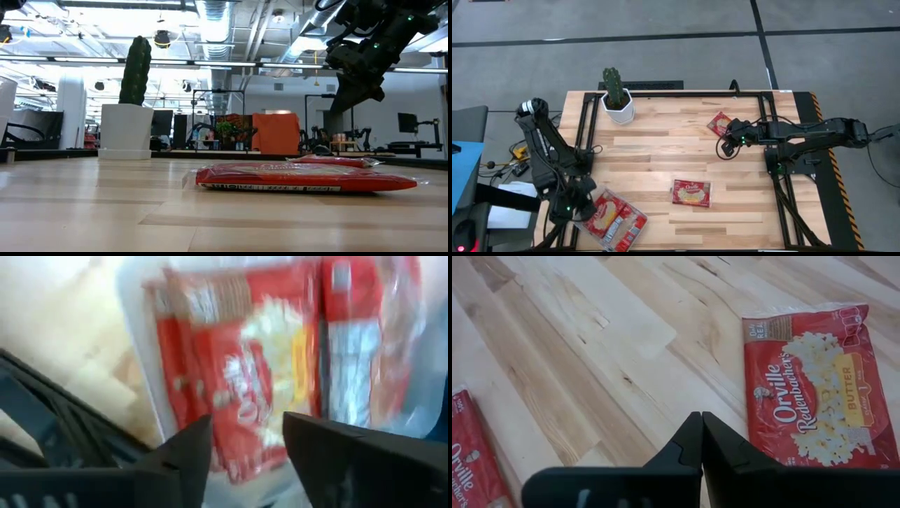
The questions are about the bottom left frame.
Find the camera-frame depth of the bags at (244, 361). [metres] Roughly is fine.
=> 0.15 metres
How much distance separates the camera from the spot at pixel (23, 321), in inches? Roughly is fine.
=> 5 inches
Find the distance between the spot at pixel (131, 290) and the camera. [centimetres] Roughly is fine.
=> 15 centimetres
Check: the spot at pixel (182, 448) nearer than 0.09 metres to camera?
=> Yes
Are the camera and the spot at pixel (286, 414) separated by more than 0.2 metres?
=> No
